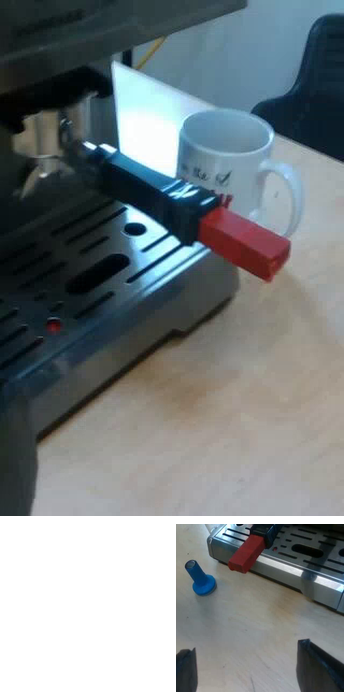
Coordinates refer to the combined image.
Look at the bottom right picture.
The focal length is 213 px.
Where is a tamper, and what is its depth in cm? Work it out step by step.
Position in the image: (199, 580)
Opposite edges: (195, 560), (208, 594)
Size in the image = √((208 − 195)² + (594 − 560)²) = 36 px
Real size ≈ 7.4 cm
Depth = focal length × real size ÷ size in the image = 213 × 7.4 ÷ 36 = 43.8 cm
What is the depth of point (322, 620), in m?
0.348
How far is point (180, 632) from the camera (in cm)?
41.3
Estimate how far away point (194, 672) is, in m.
0.106
